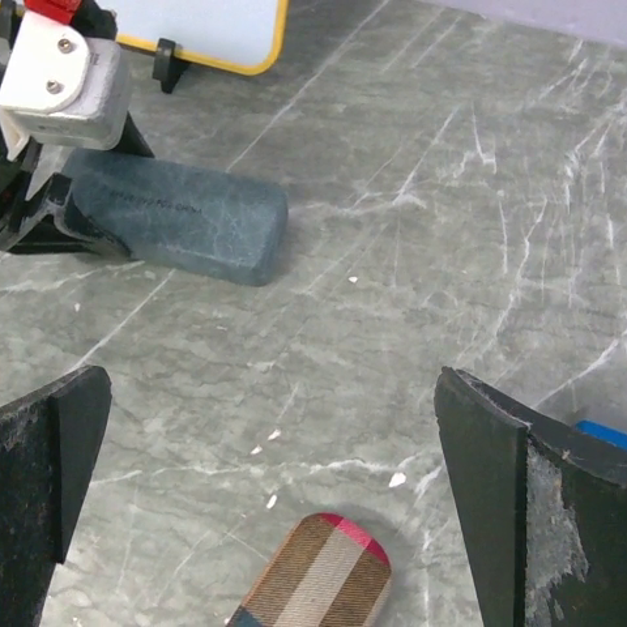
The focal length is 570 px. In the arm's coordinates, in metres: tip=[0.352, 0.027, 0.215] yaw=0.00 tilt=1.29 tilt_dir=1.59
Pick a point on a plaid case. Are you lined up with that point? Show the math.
Plaid case: at (323, 584)
Where the gripper would land if it went straight down: (307, 483)
Gap right in the picture ≈ 0.010 m
Gap up in the picture ≈ -0.054 m
Picture right, in the arm's axes = (cos(yaw), sin(yaw)) = (cos(0.00), sin(0.00)) = (1.000, 0.000)
Picture up, in the arm's axes = (-sin(yaw), cos(yaw)) = (0.000, 1.000)
Move = gap right · picture right + gap up · picture up = 0.010 · (1.000, 0.000) + (-0.054) · (0.000, 1.000) = (0.010, -0.054) m
New position = tip + move = (0.352, 0.027) + (0.010, -0.054) = (0.362, -0.027) m
Length of the move = √(0.010² + (-0.054)²) = 0.055 m
Lined up (within 0.02 m)? 0.055 ≥ 0.02, so no
